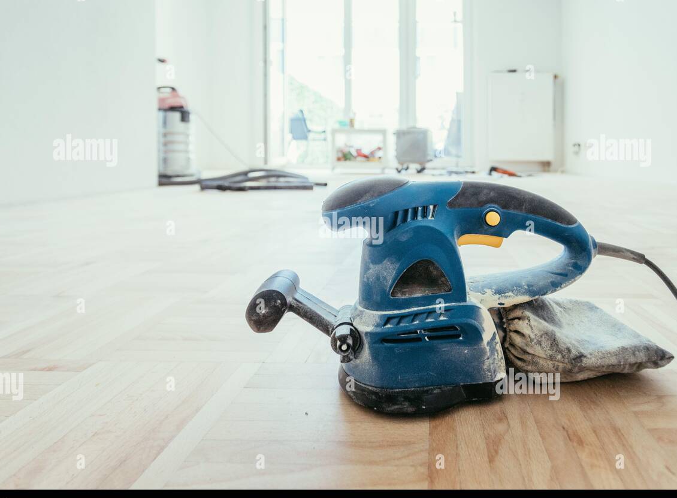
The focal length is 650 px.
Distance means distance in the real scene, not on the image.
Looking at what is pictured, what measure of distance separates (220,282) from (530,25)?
25.3 ft

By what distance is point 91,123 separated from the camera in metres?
4.14

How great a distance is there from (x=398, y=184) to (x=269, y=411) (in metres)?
0.27

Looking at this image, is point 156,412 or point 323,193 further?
point 323,193

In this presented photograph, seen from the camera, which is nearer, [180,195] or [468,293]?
[468,293]

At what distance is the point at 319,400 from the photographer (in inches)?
27.5

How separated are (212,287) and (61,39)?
3059 millimetres

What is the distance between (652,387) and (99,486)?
1.90 ft

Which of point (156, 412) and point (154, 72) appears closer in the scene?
point (156, 412)

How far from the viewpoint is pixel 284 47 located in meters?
8.44

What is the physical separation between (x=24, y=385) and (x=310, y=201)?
2914mm

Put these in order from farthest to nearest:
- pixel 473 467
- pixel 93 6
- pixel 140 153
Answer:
pixel 140 153 → pixel 93 6 → pixel 473 467

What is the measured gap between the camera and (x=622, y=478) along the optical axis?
20.2 inches

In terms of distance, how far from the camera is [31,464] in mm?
549

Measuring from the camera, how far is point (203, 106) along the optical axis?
8.07 metres

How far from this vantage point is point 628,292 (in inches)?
47.7

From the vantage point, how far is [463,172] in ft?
21.8

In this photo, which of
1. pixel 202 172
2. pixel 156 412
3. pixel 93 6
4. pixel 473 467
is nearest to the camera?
pixel 473 467

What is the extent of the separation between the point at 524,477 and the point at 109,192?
428 cm

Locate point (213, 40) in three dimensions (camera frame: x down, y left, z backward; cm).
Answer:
(-263, 158, -824)

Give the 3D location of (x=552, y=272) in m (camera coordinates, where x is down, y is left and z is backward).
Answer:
(0.03, -0.25, -0.75)

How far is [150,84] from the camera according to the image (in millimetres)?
5021

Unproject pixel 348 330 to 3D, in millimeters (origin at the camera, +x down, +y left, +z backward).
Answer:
(82, -10, -650)
